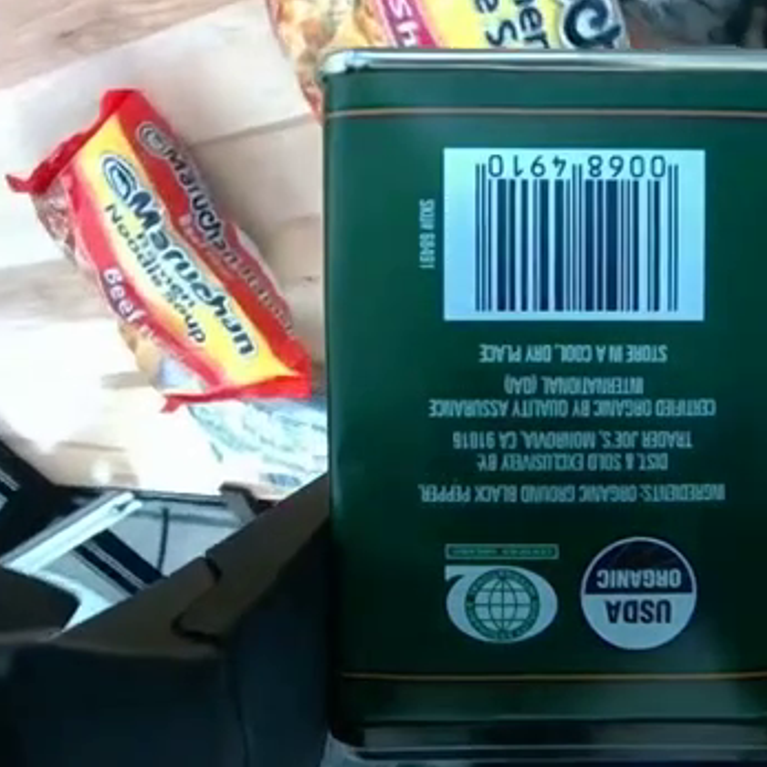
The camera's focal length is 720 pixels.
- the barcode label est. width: 1.8 centimeters
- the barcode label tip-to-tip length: 2.9 centimeters
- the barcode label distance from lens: 7.8 centimeters
